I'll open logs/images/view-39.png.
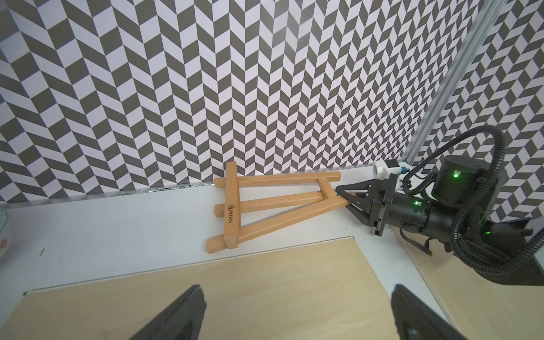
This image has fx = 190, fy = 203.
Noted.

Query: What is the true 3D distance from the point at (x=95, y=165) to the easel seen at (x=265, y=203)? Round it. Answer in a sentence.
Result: Going straight from the point at (x=95, y=165) to the easel seen at (x=265, y=203) covers 0.33 metres.
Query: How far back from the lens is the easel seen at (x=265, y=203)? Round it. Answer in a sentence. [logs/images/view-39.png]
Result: The distance from the camera to the easel seen at (x=265, y=203) is 0.40 metres.
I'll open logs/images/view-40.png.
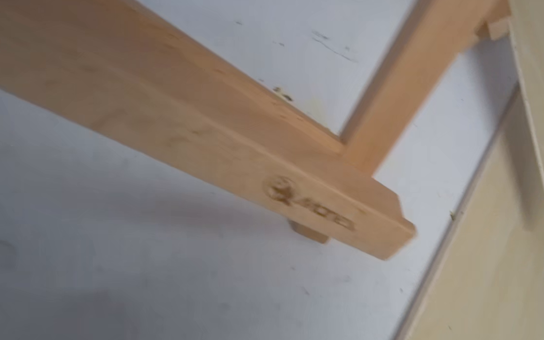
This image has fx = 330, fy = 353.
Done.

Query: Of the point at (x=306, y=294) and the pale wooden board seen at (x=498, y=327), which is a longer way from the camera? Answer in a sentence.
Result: Of the two, the point at (x=306, y=294) and the pale wooden board seen at (x=498, y=327), the farther is the pale wooden board seen at (x=498, y=327).
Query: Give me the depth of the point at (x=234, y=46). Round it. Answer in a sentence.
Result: From the lens, the point at (x=234, y=46) is about 0.19 metres away.
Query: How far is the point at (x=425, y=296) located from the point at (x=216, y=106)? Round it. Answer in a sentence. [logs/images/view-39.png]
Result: The distance from the point at (x=425, y=296) to the point at (x=216, y=106) is 0.48 metres.
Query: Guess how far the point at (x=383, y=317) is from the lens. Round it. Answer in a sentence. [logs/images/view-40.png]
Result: From where the picture was taken, the point at (x=383, y=317) is about 0.18 metres away.
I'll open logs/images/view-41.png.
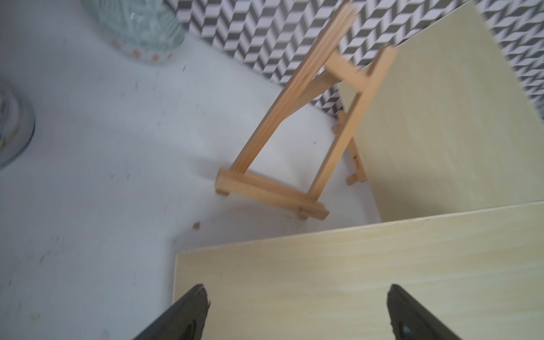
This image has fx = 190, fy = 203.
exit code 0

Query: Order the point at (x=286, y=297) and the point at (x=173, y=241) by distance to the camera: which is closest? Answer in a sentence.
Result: Checking the point at (x=286, y=297) against the point at (x=173, y=241), the one with less depth is the point at (x=286, y=297).
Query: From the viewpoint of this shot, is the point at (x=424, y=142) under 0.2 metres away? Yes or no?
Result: No
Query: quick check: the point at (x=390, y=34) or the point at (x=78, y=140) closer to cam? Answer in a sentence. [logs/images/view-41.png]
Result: Of the point at (x=390, y=34) and the point at (x=78, y=140), the lower depth value goes to the point at (x=78, y=140).
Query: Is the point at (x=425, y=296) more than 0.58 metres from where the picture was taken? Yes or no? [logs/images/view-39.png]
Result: No
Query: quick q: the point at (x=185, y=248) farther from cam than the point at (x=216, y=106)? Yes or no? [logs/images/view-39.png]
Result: No
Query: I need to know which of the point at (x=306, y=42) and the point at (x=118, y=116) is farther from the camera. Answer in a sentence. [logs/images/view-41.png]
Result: From the camera's viewpoint, the farther of the point at (x=306, y=42) and the point at (x=118, y=116) is the point at (x=306, y=42).
